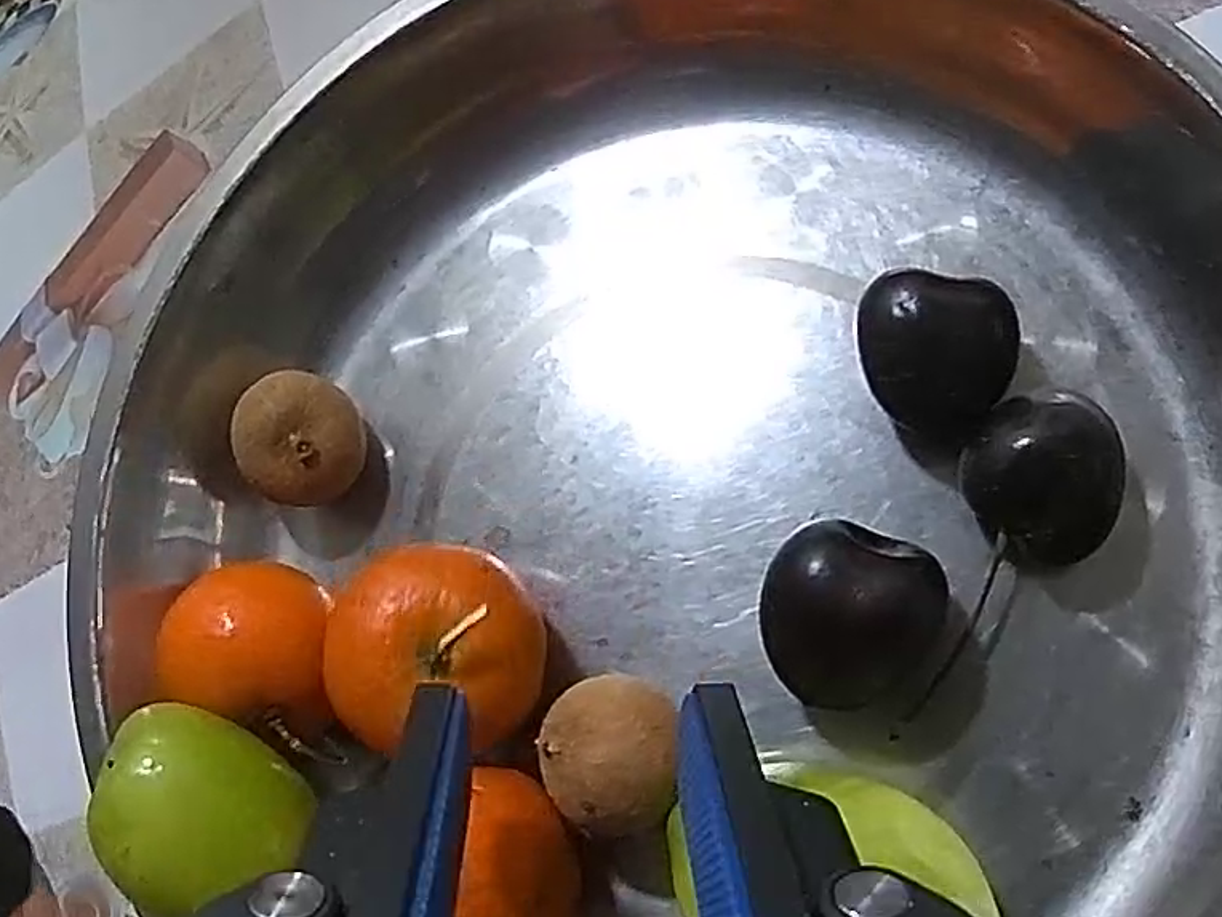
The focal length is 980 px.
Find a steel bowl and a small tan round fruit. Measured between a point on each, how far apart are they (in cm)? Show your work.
Steel bowl: at (583, 210), depth: about 18.6 cm
Small tan round fruit: at (298, 434), depth: about 17.3 cm
Difference across the image: about 6.8 cm
Depth difference = 18.6 - 17.3 = 1.3 cm
Total distance = sqrt(difference across the image^2 + depth difference^2) = sqrt(6.8^2 + 1.3^2) = 6.9 cm
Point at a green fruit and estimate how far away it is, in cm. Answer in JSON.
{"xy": [200, 810], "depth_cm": 13.2}
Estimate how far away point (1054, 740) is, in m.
0.139
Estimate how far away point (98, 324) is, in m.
0.228
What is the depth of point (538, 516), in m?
0.178
